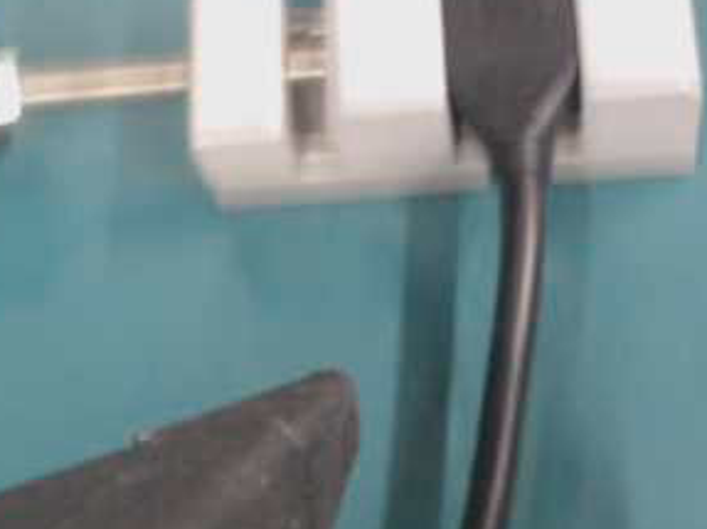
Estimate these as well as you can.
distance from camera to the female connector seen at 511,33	21 cm
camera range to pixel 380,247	23 cm
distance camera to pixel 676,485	21 cm
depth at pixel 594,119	21 cm
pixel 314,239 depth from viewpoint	23 cm
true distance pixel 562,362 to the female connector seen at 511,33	5 cm
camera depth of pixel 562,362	22 cm
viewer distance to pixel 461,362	22 cm
